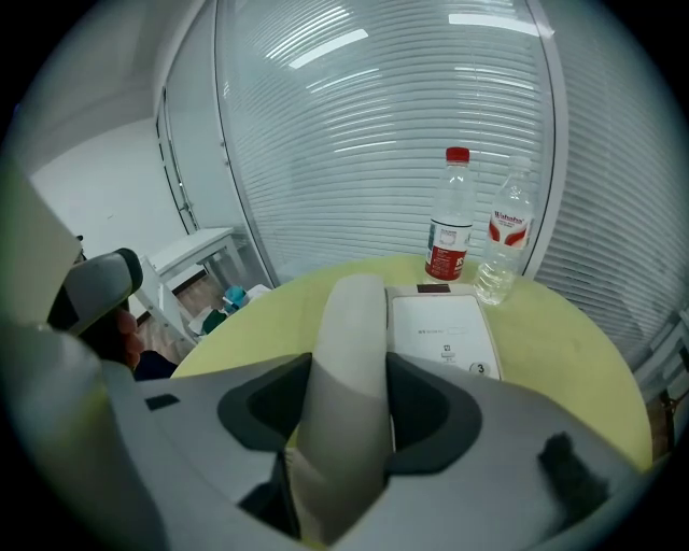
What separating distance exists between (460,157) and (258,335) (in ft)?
1.302

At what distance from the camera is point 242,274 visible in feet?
3.088

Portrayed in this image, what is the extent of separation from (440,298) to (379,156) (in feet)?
1.226

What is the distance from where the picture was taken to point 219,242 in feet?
2.498

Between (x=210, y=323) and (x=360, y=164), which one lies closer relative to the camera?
(x=360, y=164)

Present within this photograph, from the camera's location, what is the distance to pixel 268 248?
83.4 cm

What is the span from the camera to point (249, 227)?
0.762 m

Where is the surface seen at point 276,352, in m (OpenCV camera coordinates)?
(-0.104, 0.116, 0.212)

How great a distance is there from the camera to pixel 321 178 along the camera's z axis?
18.34 inches

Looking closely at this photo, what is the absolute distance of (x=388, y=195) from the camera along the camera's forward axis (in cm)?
40.3

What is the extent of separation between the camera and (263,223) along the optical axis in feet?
2.418

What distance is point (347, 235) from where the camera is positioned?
54.2cm

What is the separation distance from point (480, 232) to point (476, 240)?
0.022 m

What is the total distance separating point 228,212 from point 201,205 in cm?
50.2

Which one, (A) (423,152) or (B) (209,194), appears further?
(B) (209,194)

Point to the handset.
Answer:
(351, 367)

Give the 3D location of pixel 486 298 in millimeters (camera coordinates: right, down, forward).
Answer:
(236, 43, 225)

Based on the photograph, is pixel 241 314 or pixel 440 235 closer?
pixel 440 235
